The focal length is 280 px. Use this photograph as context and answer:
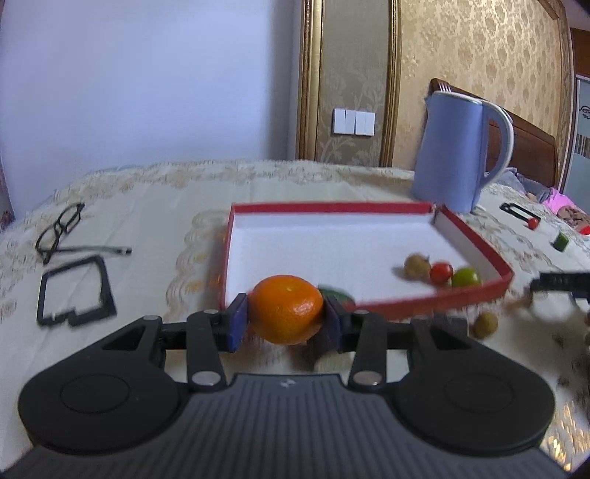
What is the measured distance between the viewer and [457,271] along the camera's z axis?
247mm

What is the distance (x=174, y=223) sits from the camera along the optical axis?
37.0 cm

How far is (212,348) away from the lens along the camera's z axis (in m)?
0.075

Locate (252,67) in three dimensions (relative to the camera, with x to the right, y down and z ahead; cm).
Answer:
(-12.2, -56.8, 81.7)

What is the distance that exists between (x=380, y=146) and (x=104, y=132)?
1.028 m

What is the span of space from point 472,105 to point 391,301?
42.7cm

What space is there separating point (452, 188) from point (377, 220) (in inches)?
8.19

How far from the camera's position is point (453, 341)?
7.4 centimetres

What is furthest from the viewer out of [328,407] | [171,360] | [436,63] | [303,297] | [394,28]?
[436,63]

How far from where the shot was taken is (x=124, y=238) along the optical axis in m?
0.326

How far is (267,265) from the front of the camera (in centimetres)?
29.2

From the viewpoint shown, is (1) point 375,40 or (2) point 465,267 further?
(1) point 375,40

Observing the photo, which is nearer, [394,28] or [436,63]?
[394,28]

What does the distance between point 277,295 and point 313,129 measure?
0.844 m

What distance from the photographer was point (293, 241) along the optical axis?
1.106 ft

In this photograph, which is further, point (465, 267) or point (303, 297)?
point (465, 267)

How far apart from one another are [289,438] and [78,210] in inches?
17.54

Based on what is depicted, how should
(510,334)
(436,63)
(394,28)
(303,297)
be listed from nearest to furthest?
(303,297) → (510,334) → (394,28) → (436,63)

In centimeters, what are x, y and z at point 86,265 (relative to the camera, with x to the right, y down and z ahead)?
(-24.1, 4.0, 26.4)

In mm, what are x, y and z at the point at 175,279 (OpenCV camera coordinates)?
(-115, 47, 263)

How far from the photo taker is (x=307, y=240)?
0.338 metres

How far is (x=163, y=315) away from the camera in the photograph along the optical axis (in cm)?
21.6

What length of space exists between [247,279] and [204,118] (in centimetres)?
76.9
